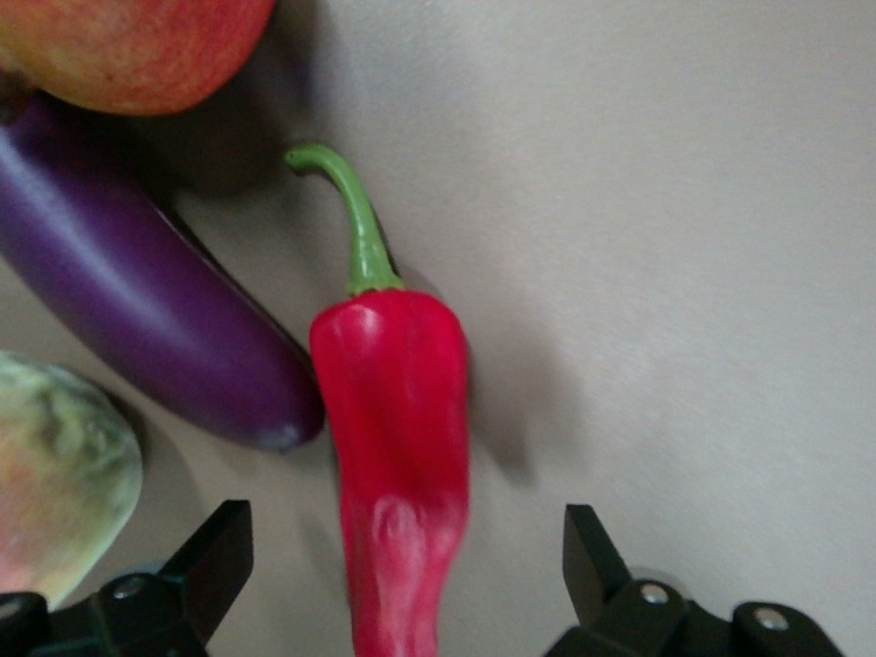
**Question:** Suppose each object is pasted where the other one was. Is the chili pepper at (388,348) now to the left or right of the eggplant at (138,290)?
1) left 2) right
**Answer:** 1

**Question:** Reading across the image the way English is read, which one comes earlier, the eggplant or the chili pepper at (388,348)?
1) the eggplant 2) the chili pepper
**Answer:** 1

